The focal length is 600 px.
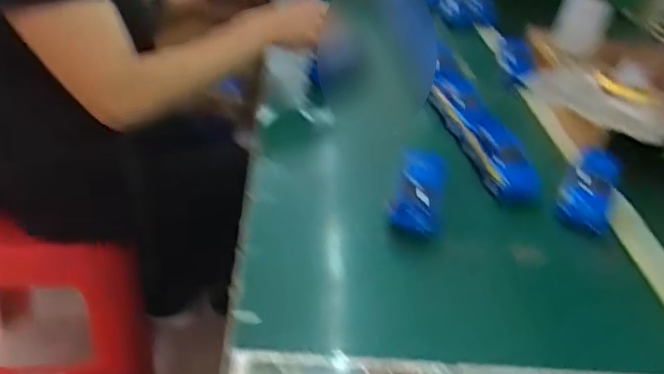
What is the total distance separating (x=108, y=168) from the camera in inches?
36.12

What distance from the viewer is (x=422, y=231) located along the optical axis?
59.5 cm

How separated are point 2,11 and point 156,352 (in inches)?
28.55

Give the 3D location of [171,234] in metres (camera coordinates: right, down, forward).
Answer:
(-0.277, 0.081, 1.028)

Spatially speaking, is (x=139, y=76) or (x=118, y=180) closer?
(x=139, y=76)

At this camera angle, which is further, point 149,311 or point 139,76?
point 149,311

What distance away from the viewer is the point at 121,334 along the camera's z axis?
1149 millimetres

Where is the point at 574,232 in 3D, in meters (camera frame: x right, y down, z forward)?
(0.260, 0.049, 0.640)

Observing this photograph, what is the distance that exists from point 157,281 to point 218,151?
316mm

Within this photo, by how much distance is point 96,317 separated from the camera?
3.651 ft

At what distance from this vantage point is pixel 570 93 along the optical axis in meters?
0.774

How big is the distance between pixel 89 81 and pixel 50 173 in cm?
24.9

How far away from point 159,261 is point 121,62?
44.9cm

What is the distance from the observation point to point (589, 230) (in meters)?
0.631

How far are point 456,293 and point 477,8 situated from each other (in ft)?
1.865

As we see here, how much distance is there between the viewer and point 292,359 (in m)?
0.450

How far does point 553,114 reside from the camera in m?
0.769

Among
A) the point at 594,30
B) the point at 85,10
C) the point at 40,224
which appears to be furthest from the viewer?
the point at 40,224

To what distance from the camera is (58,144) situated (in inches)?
34.57

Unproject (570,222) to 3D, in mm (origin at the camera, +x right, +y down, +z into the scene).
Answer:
(254, 38, 635)

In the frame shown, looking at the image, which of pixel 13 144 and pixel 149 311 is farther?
pixel 149 311

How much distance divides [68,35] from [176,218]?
406 mm

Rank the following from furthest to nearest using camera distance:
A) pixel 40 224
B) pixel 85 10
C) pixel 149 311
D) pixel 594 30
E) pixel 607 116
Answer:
1. pixel 149 311
2. pixel 40 224
3. pixel 594 30
4. pixel 607 116
5. pixel 85 10
